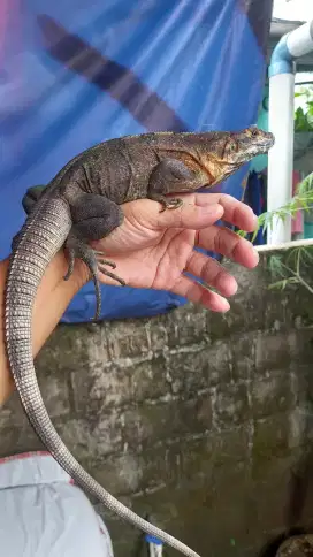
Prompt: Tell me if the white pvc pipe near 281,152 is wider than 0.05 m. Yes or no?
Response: Yes

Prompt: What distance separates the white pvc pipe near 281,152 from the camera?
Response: Roughly 2.1 m

